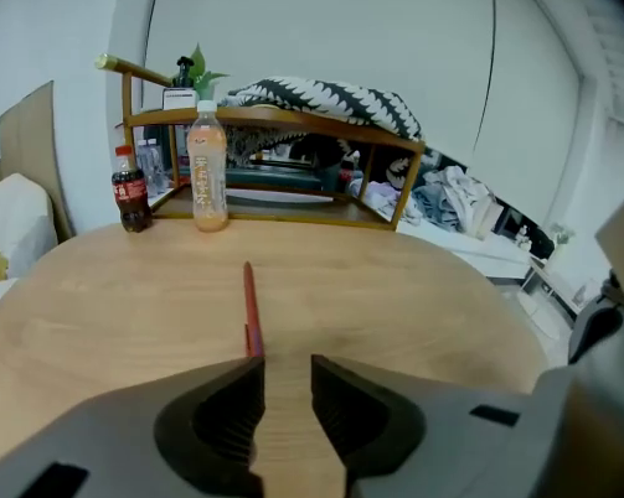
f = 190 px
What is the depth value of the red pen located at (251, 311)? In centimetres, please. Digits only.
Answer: 18.2
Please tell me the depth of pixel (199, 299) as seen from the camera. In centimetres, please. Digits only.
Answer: 18.6
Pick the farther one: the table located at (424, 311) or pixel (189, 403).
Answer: table located at (424, 311)
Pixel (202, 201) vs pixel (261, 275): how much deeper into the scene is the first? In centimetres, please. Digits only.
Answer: 4.1
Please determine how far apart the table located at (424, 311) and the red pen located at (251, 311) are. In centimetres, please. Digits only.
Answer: 23.5
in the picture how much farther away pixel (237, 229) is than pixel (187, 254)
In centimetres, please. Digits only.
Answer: 9.4
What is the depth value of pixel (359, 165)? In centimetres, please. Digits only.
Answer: 72.5
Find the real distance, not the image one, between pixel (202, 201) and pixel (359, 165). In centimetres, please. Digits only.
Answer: 63.0
